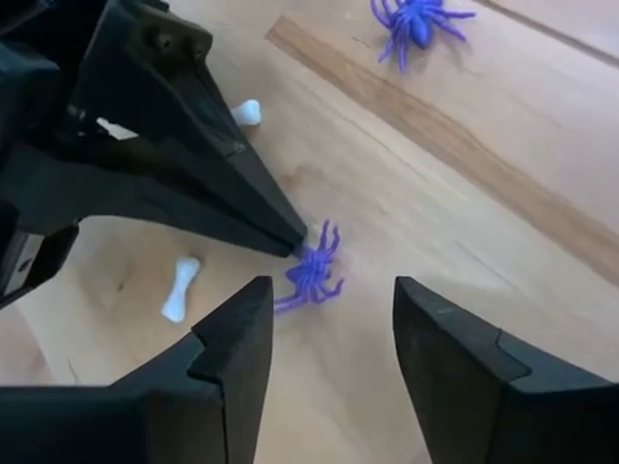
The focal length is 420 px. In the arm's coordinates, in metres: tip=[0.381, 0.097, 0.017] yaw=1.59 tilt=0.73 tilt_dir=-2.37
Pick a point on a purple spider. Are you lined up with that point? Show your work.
Purple spider: at (311, 273)
Going straight down, the gripper lands at: (372, 300)
Gap right in the picture ≈ -0.021 m
Gap up in the picture ≈ 0.008 m
Picture right, in the arm's axes = (cos(yaw), sin(yaw)) = (cos(1.59), sin(1.59)) = (-0.019, 1.000)
Picture up, in the arm's axes = (-sin(yaw), cos(yaw)) = (-1.000, -0.019)
Move = gap right · picture right + gap up · picture up = -0.021 · (-0.019, 1.000) + 0.008 · (-1.000, -0.019) = (-0.008, -0.021) m
Goal = tip + move = (0.381, 0.097) + (-0.008, -0.021) = (0.373, 0.076) m
Distance to move = √((-0.008)² + (-0.021)²) = 0.022 m
Lined up (within 0.02 m)? 0.022 ≥ 0.02, so no
